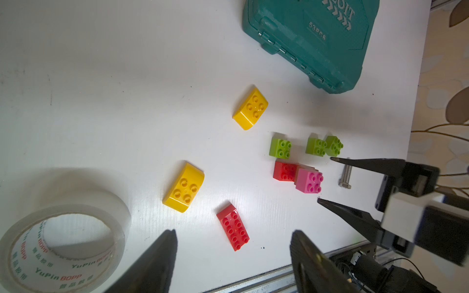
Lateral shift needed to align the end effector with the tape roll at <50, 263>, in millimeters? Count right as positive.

-200

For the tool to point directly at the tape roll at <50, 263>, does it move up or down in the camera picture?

down

